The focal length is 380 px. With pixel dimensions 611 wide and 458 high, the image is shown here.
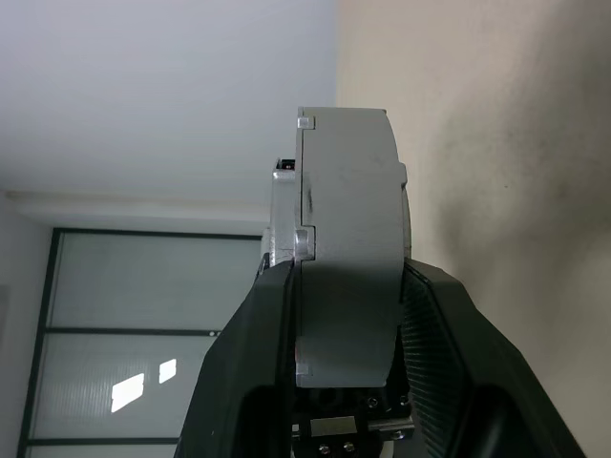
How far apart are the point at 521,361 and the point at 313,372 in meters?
0.052

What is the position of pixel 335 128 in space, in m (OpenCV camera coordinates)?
(0.010, -0.028, 0.106)

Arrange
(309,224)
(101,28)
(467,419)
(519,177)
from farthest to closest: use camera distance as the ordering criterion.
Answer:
(101,28)
(519,177)
(309,224)
(467,419)

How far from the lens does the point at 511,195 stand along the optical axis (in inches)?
6.38

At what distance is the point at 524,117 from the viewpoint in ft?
0.511

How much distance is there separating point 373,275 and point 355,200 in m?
0.019

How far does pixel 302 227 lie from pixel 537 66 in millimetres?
128

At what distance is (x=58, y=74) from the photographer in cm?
93.3

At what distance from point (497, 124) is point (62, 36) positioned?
0.996 m

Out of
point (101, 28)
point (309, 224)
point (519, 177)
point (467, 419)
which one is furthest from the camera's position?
point (101, 28)

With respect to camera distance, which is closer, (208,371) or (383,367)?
(208,371)

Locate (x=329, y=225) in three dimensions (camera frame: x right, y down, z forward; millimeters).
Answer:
(7, -1, 90)

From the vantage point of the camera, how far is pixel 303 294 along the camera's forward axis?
0.089 metres

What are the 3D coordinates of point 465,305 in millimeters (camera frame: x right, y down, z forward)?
(31, 15, 72)

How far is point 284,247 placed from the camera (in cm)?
9.9

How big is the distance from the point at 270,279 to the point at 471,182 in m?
0.154

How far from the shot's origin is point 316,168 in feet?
0.318

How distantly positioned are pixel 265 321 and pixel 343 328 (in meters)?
0.030

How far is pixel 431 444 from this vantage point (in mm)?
73

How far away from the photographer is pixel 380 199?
93mm

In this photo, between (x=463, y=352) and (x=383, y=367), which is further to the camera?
(x=383, y=367)

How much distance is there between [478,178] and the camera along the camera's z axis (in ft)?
0.620

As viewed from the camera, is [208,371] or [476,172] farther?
[476,172]
